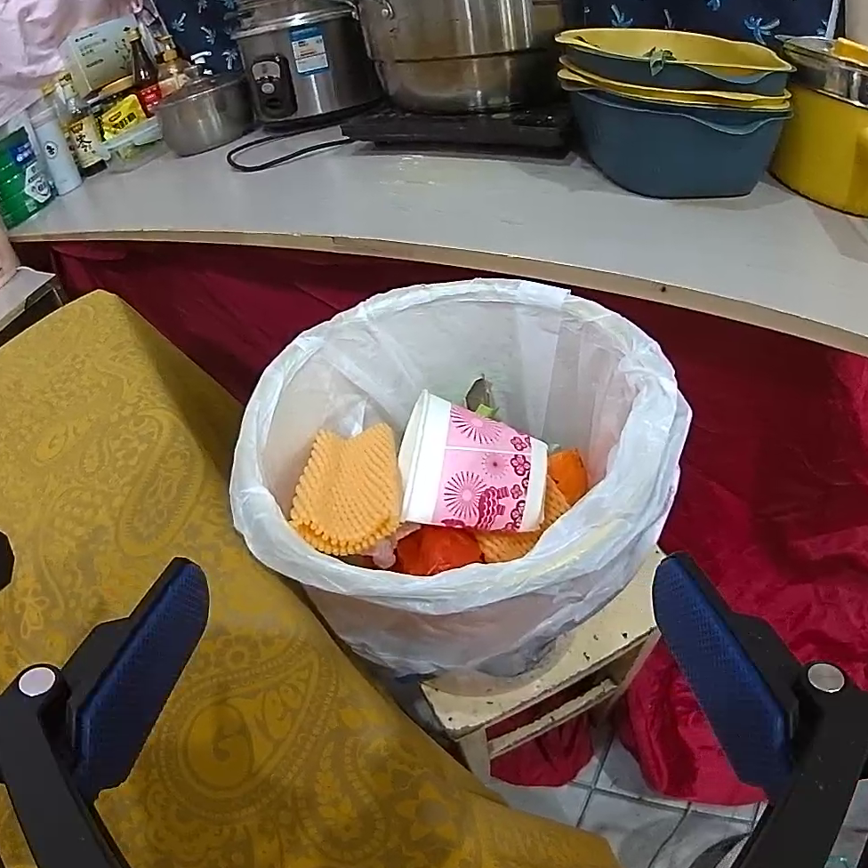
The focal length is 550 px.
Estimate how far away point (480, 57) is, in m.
0.506
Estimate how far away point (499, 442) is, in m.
0.332
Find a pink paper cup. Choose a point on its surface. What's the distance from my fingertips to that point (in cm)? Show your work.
Where the fingertips would meet: at (436, 562), depth ≈ 12.9 cm
Pink paper cup: at (474, 472), depth ≈ 31.6 cm
Ahead = object depth − fingertip depth = 31.6 − 12.9 = 18.7 cm
Right of the fingertips ≈ 2.3 cm
Down from the fingertips ≈ -0.1 cm
Total distance = √(ahead² + right² + down²) = √(18.7² + 2.3² + (-0.1)²) = 18.8 cm
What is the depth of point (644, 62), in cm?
35.1
